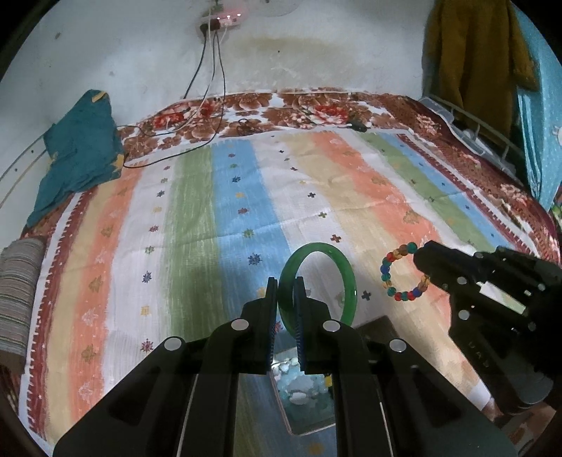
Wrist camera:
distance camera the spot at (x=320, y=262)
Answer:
337 mm
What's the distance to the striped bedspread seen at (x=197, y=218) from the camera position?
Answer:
399 mm
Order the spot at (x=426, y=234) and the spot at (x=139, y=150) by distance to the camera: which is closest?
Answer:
the spot at (x=426, y=234)
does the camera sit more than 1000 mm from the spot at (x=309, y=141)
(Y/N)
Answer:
N
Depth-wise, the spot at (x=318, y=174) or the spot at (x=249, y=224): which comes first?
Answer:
the spot at (x=249, y=224)
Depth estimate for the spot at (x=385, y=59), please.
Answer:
776 mm
